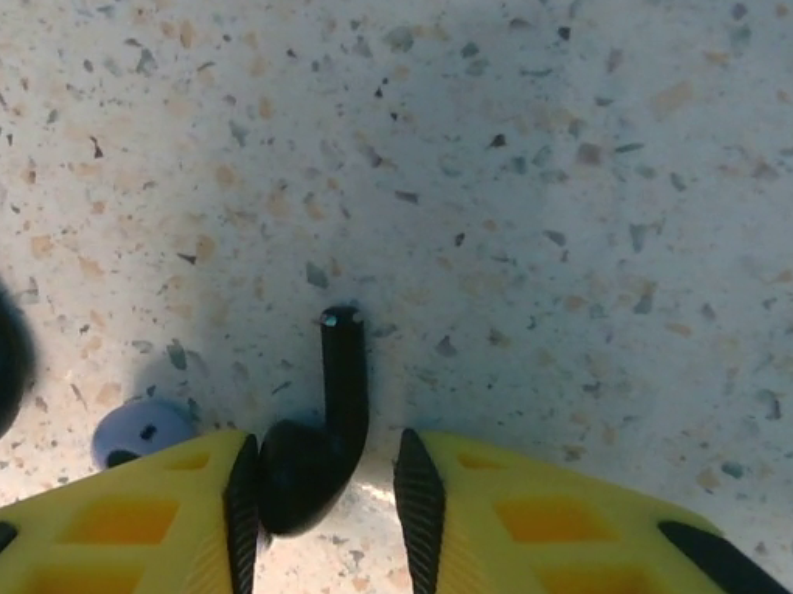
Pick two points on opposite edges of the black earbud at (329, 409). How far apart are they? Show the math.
Physical size ≈ 3.2 cm
Opposite edges: (273, 532), (363, 337)
Size in the image = √((363 − 273)² + (532 − 337)²) = 215 px
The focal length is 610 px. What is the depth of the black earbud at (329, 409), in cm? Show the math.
Distance from the camera = focal length × physical size / size in the image = 610 × 3.2 / 215 = 9.1 cm
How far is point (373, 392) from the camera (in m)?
0.091
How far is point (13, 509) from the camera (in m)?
0.066
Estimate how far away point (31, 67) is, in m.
0.092
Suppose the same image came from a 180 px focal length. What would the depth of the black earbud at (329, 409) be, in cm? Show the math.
Distance from the camera = focal length × physical size / size in the image = 180 × 3.2 / 215 = 2.7 cm
